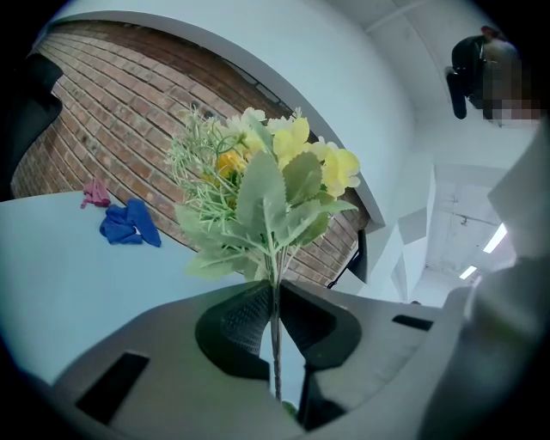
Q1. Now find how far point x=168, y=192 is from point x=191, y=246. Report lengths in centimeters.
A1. About 20.9 centimeters.

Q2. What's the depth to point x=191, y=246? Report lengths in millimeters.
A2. About 429 millimeters.

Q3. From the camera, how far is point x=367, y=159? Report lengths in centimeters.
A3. About 50.9 centimeters.

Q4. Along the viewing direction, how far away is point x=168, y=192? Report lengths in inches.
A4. About 14.5 inches.

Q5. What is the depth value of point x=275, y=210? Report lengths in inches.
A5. About 3.7 inches.

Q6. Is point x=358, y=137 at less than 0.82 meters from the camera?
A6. Yes.

